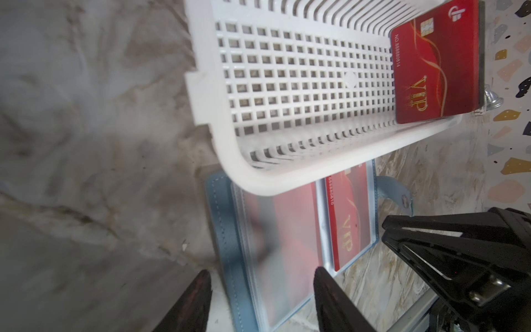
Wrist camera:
Test item: indicate whether the red credit card at 434,43 is located left or right of the gripper.
Answer:
Pretty sure it's right.
Test item: indicate whether the white perforated basket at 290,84 is located left or right of the gripper.
Answer:
Pretty sure it's right.
Quick one: in the hand's frame, is the white perforated basket up or down from the tool line, and how far, in mm?
Answer:
Jog 82mm up.
please estimate depth for the white perforated basket
Answer in mm.
Answer:
122mm.
